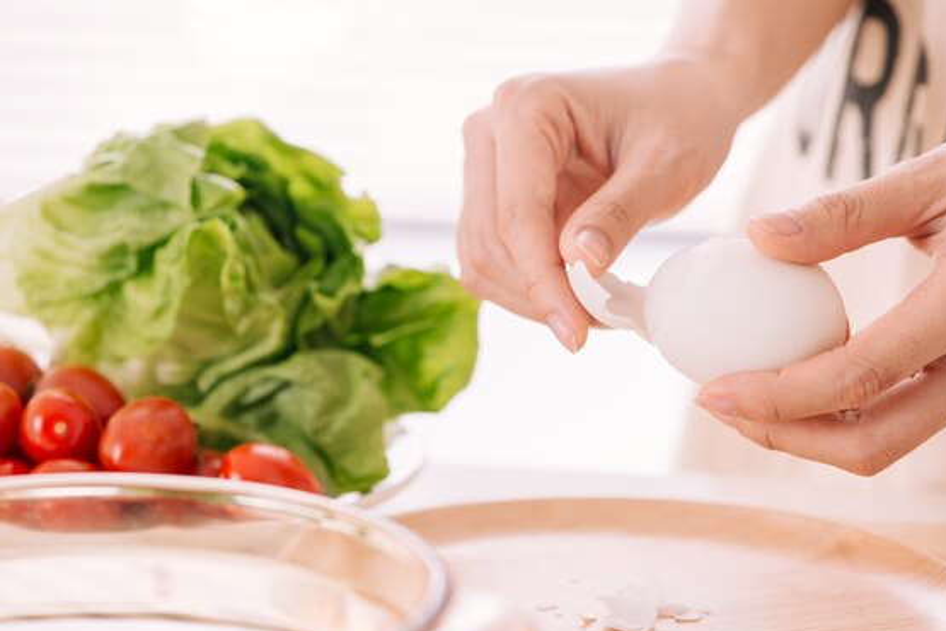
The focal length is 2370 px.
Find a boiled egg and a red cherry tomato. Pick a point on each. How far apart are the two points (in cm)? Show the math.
Boiled egg: at (721, 309), depth ~ 64.7 cm
Red cherry tomato: at (268, 468), depth ~ 74.4 cm
Gap across the image ~ 14.3 cm
Depth gap = 74.4 - 64.7 = 9.7 cm
Distance = sqrt(gap across the image**2 + depth gap**2) = sqrt(14.3**2 + 9.7**2) = 17.3 cm
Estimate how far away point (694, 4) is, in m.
0.885
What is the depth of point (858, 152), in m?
0.912
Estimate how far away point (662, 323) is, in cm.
65.9
